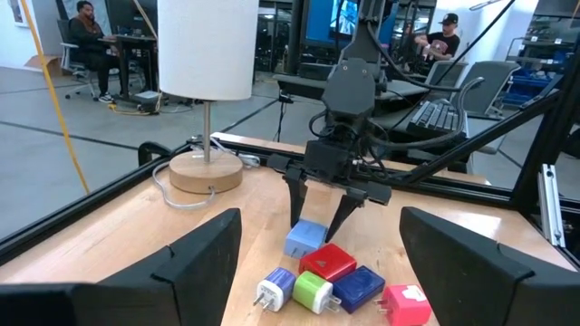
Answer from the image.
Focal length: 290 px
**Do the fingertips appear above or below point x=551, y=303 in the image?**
above

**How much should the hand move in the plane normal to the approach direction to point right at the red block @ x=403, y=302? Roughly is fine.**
right: 4 in, down: 7 in

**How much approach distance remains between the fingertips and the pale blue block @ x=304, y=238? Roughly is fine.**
9 in

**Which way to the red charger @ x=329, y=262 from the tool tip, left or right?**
right

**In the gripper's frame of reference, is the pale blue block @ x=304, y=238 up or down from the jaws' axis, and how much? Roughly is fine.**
down: 7 in

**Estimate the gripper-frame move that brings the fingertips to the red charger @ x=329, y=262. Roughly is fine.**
right: 1 in, down: 7 in, forward: 8 in

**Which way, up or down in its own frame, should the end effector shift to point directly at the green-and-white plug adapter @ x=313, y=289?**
down

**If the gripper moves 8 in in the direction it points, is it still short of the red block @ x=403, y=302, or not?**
no

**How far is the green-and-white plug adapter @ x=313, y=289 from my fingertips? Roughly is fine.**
9 in

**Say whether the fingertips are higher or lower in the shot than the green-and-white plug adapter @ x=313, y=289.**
higher

